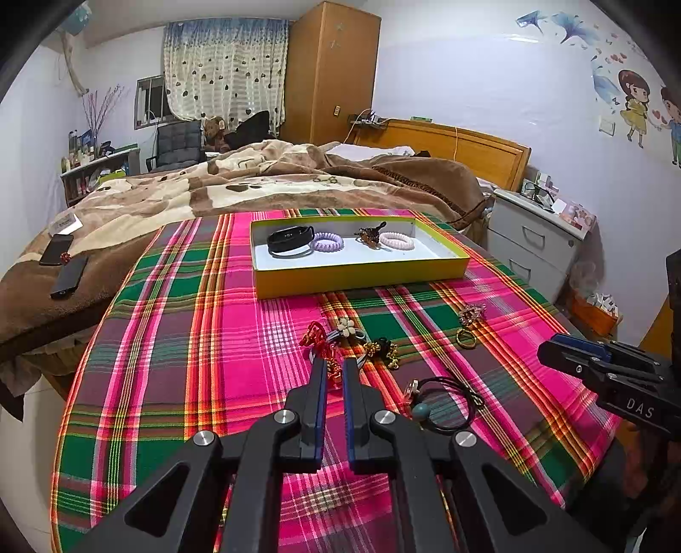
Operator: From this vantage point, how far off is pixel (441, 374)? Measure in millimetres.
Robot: 201 millimetres
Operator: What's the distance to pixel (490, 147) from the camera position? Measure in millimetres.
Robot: 1061 millimetres
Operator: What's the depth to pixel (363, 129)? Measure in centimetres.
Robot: 187.9 centimetres
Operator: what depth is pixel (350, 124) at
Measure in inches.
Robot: 73.3 inches
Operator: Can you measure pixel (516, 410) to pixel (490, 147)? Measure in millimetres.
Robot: 1441 millimetres
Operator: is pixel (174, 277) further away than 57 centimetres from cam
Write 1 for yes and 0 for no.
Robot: 0
